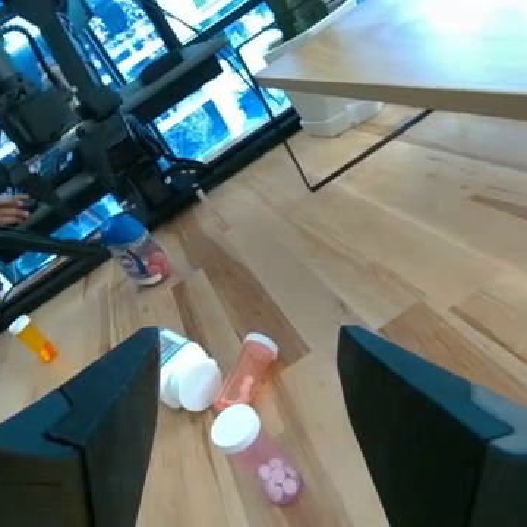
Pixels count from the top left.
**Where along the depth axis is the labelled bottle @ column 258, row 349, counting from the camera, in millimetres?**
356 millimetres.

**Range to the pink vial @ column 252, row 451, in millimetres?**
247 millimetres or so.

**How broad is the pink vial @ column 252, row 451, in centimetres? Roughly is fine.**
Something like 2 centimetres.

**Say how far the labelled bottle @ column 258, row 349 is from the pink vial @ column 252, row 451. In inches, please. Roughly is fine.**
Roughly 5 inches.

